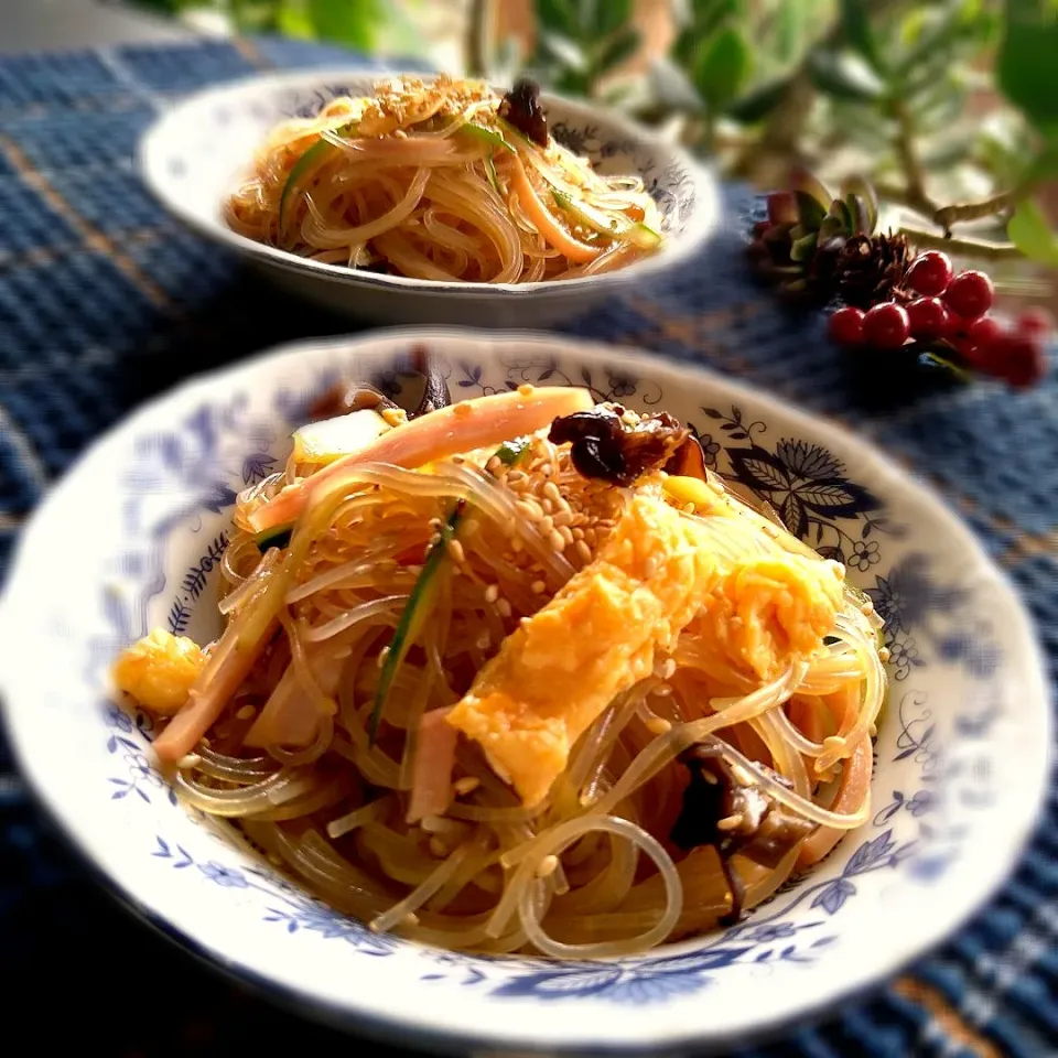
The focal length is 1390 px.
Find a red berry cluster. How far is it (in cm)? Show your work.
Pixel: (952, 323)
Edges: (838, 310), (1043, 343)
Apparent size = √((1043 − 838)² + (343 − 310)²) = 208 px
Real size ≈ 5.9 cm
Depth = focal length × real size / apparent size = 1390 × 5.9 / 208 = 39.4 cm
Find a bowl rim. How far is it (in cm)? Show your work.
Pixel: (403, 282)
Edges: (135, 163), (716, 225)
Apparent size = √((716 − 135)² + (225 − 163)²) = 584 px
Real size ≈ 18.6 cm
Depth = focal length × real size / apparent size = 1390 × 18.6 / 584 = 44.3 cm
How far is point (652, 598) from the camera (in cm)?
40.0
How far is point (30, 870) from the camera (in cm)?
45.5
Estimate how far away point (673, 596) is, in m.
0.406
